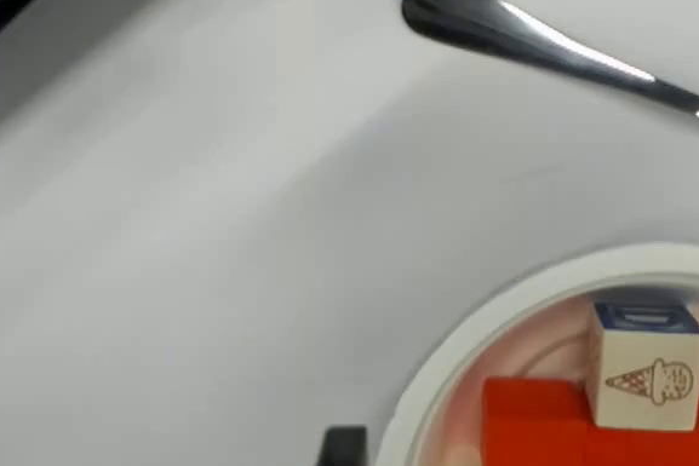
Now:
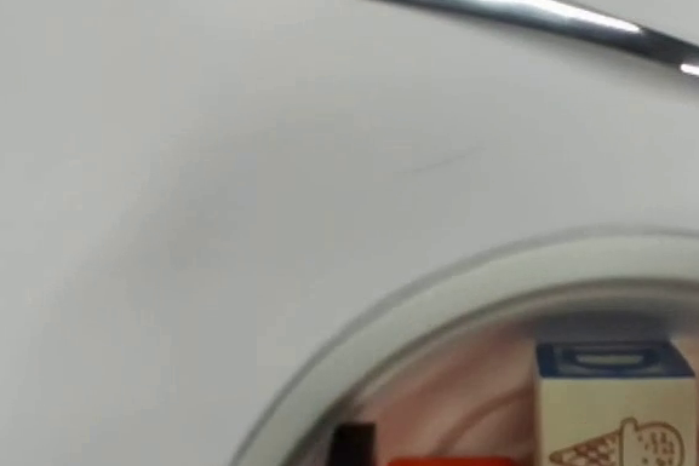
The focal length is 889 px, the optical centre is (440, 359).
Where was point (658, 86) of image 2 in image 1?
[690, 129]
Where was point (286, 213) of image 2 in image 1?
[424, 201]
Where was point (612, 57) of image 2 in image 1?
[659, 107]
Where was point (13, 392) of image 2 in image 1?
[223, 316]
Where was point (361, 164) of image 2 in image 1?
[479, 169]
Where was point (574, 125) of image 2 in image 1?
[628, 150]
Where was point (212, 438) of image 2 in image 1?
[358, 355]
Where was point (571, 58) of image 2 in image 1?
[629, 105]
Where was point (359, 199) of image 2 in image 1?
[475, 194]
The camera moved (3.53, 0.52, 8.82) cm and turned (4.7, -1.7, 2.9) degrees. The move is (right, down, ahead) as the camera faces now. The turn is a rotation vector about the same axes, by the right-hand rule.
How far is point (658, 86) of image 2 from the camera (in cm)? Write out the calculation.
Match in image 1: (690, 129)
Lens distortion: small
Corrected for the turn = (690, 129) rotated by (-4.7, 1.7, -2.9) degrees = (704, 191)
Parallax in y = 191 - 86 = 105 px
Pixels from centre = 191 - 359 = -168 px
Depth = (focal length * move down - pixels from centre * move ahead) / parallax = (889 * 0.52 - (-168) * 8.82) / 105 = (462.28 - (-1481.76)) / 105 = 1944.04 / 105 = 18.5 cm
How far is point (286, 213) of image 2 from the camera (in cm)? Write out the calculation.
Match in image 1: (424, 201)
Lens distortion: small
Corrected for the turn = (424, 201) rotated by (-4.7, 1.7, -2.9) degrees = (444, 276)
Parallax in x = 444 - 286 = 158 px
Pixels from centre = 444 - 440 = 4 px
Depth = (focal length * move right - pixels from centre * move ahead) / parallax = (889 * 3.53 - 4 * 8.82) / 158 = (3138.17 - 35.28) / 158 = 3102.89 / 158 = 19.6 cm
